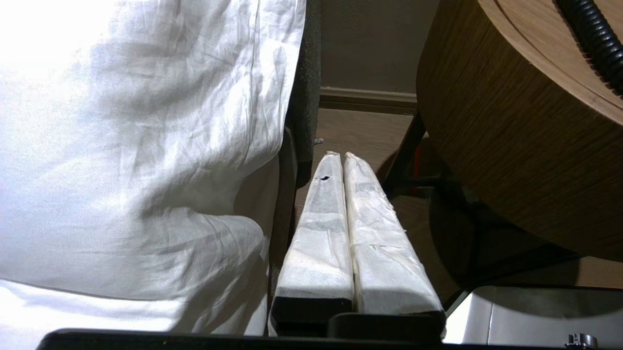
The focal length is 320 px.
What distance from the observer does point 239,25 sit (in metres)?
0.23

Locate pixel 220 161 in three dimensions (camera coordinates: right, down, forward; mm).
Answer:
(-61, -12, 198)

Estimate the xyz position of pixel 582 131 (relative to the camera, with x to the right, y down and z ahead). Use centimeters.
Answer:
(18.0, -3.3, 21.2)

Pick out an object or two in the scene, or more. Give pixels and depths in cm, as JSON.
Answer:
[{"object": "bedding", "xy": [146, 146], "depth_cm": 15.9}]

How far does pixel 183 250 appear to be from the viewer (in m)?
0.17

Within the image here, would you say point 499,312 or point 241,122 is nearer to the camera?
point 241,122

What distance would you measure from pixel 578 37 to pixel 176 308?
324mm

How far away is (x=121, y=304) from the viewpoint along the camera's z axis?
170 millimetres

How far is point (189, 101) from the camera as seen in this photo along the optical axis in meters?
0.18

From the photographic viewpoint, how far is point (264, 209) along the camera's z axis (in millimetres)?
425

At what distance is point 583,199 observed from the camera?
0.821 ft

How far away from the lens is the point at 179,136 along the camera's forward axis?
17.6 centimetres

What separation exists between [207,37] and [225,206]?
0.12 meters

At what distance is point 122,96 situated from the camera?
0.15 m

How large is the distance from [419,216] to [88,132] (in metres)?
0.86

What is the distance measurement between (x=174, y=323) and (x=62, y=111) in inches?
4.93

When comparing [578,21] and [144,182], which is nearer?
[144,182]
